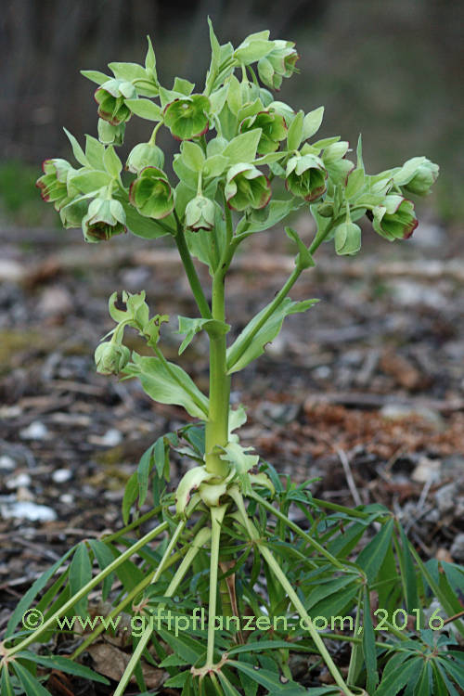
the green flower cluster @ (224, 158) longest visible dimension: 0.17 m
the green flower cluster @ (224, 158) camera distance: 0.46 m
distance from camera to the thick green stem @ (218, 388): 0.52 m
